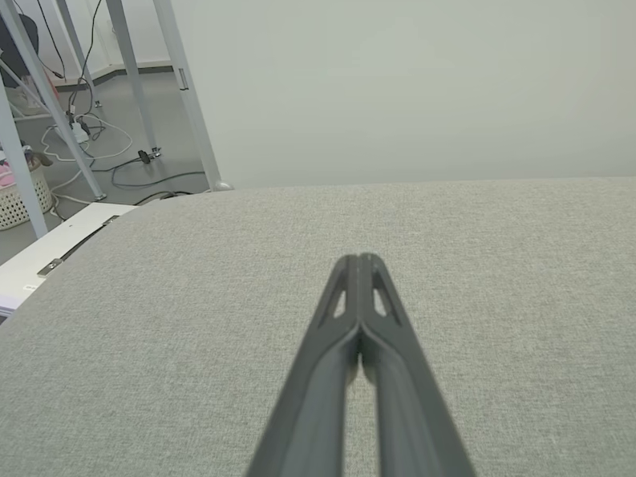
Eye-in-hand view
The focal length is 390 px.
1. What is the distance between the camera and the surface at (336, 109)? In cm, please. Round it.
Approx. 66 centimeters.
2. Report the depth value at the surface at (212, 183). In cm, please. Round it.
Approx. 80 centimeters.
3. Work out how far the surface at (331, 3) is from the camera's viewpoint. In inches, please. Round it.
Approx. 22 inches.
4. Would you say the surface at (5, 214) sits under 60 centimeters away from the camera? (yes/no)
No.
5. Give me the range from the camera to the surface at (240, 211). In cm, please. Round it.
Approx. 45 centimeters.
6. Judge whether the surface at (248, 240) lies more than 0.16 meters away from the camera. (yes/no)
Yes.
